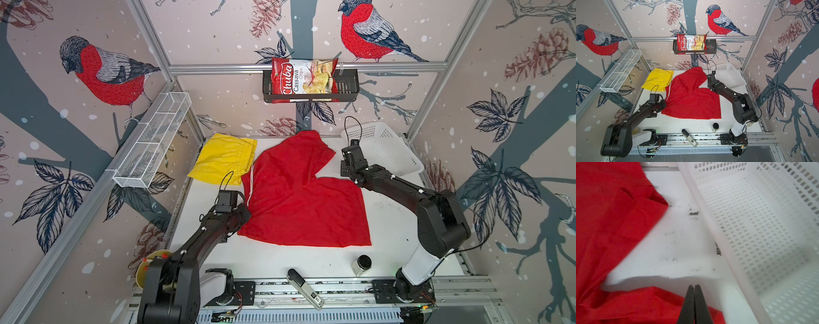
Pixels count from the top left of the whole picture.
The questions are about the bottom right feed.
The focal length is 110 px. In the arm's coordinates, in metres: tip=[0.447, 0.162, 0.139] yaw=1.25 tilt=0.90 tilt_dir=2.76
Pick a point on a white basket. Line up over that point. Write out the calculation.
White basket: pixel (756, 218)
Spot straight below the gripper: (688, 285)
Error right in the image ~ 0.175 m
Error up in the image ~ 0.145 m
Image right, in the arm's axes = (cos(yaw), sin(yaw)) = (cos(1.25), sin(1.25)) = (0.315, 0.949)
Image up, in the arm's axes = (-sin(yaw), cos(yaw)) = (-0.949, 0.315)
Move = error right * image right + error up * image up = 0.175 * (0.315, 0.949) + 0.145 * (-0.949, 0.315) = (-0.082, 0.212) m
Goal = tip + move = (0.447, 0.162) + (-0.082, 0.212) = (0.365, 0.374) m
Length of the move = sqrt((-0.082)**2 + 0.212**2) = 0.227 m
Lined up to begin with (within 0.02 m)? 0.227 >= 0.02, so no
